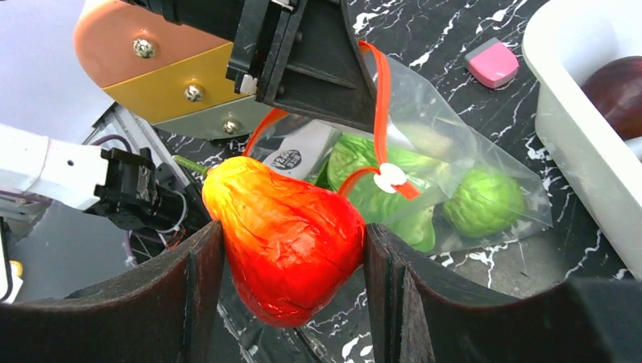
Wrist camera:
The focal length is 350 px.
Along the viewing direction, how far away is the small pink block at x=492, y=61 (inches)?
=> 16.2
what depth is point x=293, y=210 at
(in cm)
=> 13.2
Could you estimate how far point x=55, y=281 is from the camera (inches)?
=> 22.9
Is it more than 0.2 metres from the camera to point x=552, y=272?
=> Yes.
